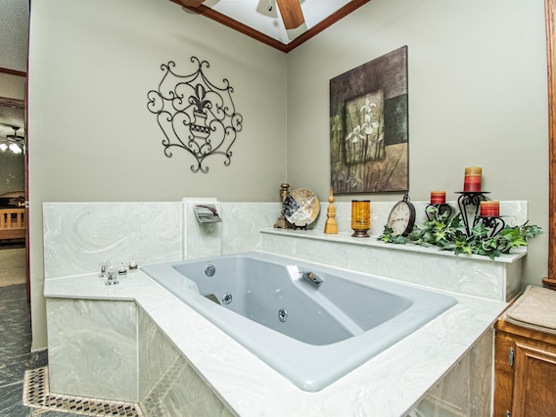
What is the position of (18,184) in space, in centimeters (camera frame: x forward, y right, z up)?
(765, -767, 71)

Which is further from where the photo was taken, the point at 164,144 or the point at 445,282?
the point at 164,144

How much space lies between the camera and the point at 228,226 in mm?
2202

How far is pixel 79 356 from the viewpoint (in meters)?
1.23

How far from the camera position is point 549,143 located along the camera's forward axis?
49.5 inches

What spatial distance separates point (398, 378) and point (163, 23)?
96.3 inches

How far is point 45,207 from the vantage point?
149 centimetres

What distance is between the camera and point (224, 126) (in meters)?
2.23

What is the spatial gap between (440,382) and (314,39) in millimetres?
2544

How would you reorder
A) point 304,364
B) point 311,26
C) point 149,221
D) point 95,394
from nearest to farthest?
point 304,364 → point 95,394 → point 149,221 → point 311,26

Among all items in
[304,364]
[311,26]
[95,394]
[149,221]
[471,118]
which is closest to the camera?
[304,364]

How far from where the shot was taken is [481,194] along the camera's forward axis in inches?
56.9

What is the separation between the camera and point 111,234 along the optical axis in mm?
1690

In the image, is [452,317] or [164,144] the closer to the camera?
[452,317]

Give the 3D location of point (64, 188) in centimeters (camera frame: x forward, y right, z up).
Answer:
(156, -128, 12)

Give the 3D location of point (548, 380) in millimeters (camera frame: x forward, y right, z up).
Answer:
(905, 879, -559)

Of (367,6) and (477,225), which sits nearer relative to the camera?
(477,225)

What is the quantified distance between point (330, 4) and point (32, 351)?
120 inches

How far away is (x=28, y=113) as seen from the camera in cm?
147

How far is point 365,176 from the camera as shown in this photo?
1.96 metres

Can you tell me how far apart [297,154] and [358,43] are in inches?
38.7

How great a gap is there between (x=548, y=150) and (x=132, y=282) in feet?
6.97

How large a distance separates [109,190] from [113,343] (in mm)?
957
